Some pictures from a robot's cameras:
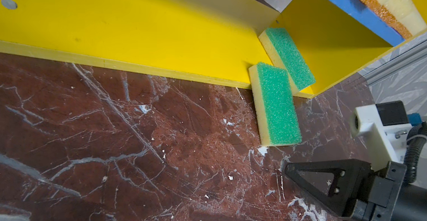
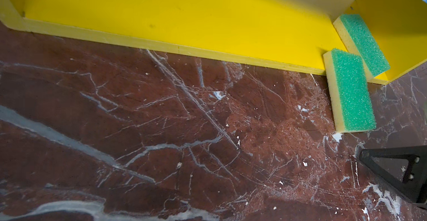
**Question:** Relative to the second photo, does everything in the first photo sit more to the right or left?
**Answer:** left

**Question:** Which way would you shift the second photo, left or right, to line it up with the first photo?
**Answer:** left

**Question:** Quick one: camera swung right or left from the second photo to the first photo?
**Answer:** right

